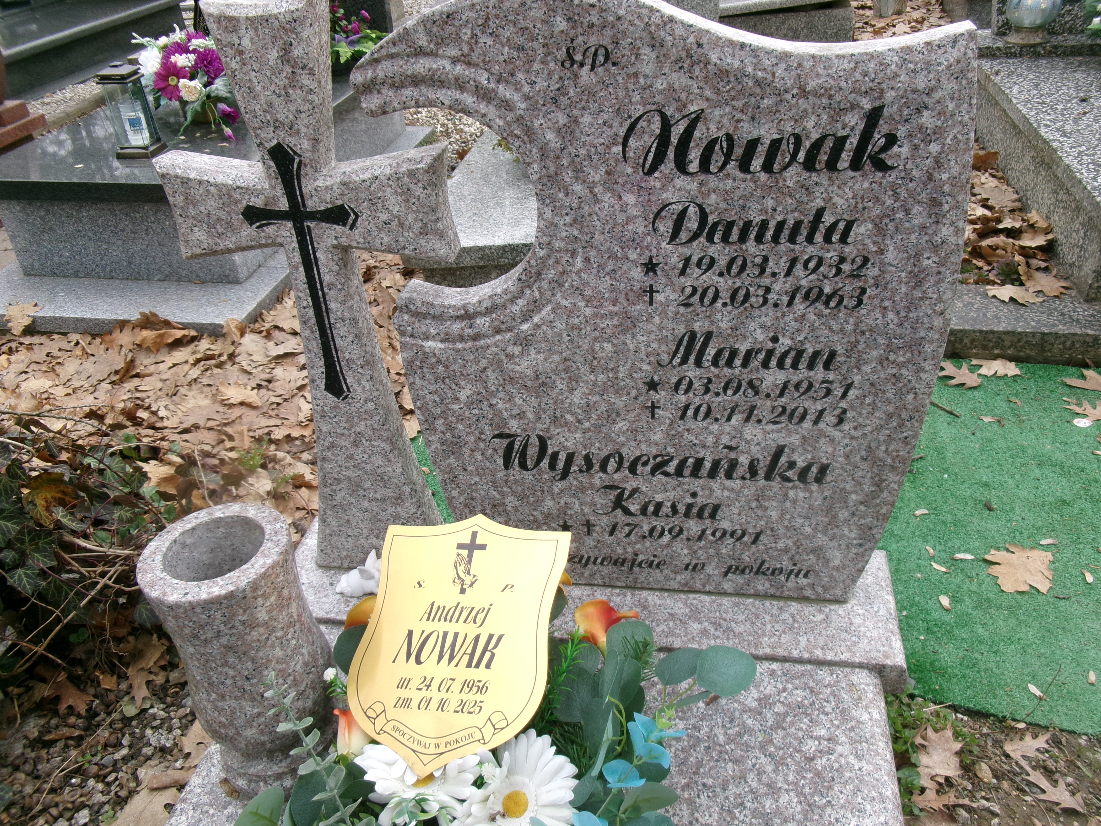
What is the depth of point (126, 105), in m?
2.729
